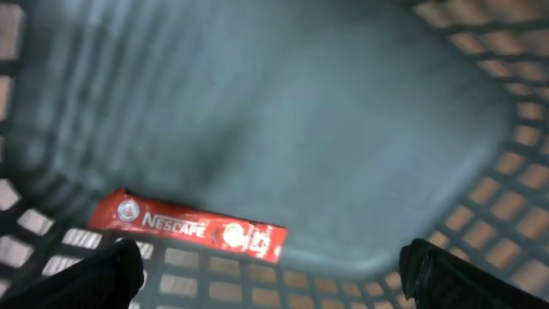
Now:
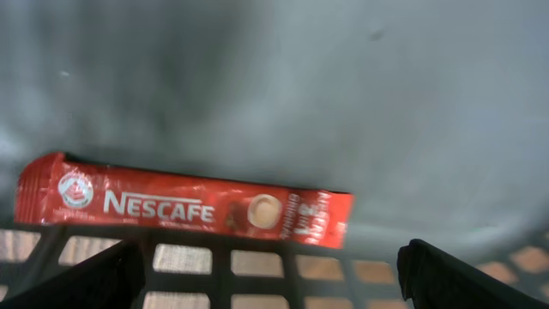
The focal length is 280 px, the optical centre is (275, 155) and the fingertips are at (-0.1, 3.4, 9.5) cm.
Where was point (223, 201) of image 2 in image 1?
[210, 225]
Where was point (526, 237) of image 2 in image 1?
[392, 266]
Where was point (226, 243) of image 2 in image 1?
[208, 251]
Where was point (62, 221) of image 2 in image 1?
[113, 228]
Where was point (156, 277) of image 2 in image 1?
[166, 266]
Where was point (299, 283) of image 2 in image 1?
[249, 282]
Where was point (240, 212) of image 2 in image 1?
[219, 233]
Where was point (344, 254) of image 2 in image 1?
[279, 266]
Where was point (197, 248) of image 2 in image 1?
[191, 253]
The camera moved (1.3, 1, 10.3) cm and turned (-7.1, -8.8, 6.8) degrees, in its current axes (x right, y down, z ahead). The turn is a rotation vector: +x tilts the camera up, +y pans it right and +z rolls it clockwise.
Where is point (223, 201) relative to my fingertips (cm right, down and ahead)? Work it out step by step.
In image 1: (210, 225)
Lens distortion: small
With the camera's turn undone = (210, 225) rotated by (7.1, 8.8, -6.8) degrees = (261, 192)
Parallax in x = 261 - 223 = 38 px
Pixels from centre = 261 - 275 = -14 px
Depth = (focal length * move right - pixels from centre * move ahead) / parallax = (280 * 1.3 - (-14) * 10.3) / 38 = (364 - (-144.2)) / 38 = 508.2 / 38 = 13.4 cm
Right of the camera = (x - centre x) * depth / focal length = (223 - 275) * 13.4 / 280 = -2.5 cm
Down from the camera = (y - centre y) * depth / focal length = (201 - 155) * 13.4 / 280 = 2.2 cm
From the fingertips = (right, down, depth) - fingertips = (-2.5, 2.2, 13.4) - (-0.1, 3.4, 9.5) = (-2.4, -1.2, 3.9) cm
Between the fingers? no
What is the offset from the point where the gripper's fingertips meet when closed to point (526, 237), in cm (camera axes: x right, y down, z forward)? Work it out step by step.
In image 1: (392, 266)
Lens distortion: small
With the camera's turn undone = (392, 266) rotated by (7.1, 8.8, -6.8) degrees = (452, 217)
Parallax in x = 452 - 526 = -74 px
Pixels from centre = 452 - 275 = 177 px
Depth = (focal length * move right - pixels from centre * move ahead) / parallax = (280 * 1.3 - 177 * 10.3) / (-74) = (364 - 1823.1) / (-74) = -1459.1 / (-74) = 19.7 cm
Right of the camera: about 18.0 cm
Down from the camera: about 5.9 cm
From the fingertips = (right, down, depth) - fingertips = (18.0, 5.9, 19.7) - (-0.1, 3.4, 9.5) = (18.1, 2.5, 10.2) cm
Between the fingers? no
